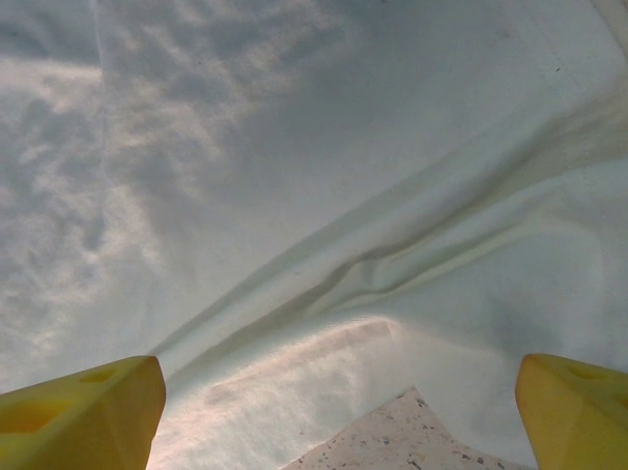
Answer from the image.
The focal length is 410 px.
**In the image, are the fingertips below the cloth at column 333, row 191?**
yes

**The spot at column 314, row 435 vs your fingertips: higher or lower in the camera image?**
lower

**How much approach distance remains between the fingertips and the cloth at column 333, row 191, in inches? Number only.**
2.9

